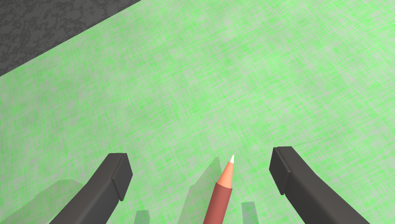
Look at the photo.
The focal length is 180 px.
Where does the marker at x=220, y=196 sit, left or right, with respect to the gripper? right
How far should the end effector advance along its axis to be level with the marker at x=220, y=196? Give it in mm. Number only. 37
